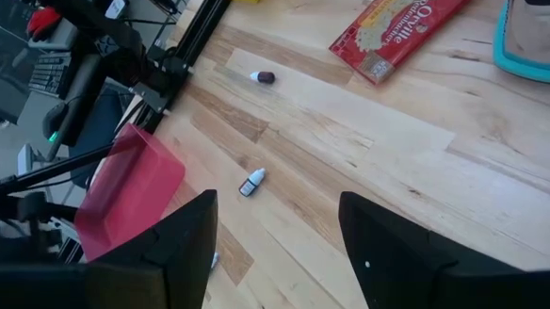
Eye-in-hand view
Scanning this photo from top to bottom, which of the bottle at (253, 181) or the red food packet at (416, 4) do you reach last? the bottle
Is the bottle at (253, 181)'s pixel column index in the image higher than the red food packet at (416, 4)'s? no
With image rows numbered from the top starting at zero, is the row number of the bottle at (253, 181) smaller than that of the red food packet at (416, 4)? no
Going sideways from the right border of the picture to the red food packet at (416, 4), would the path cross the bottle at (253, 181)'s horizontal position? no
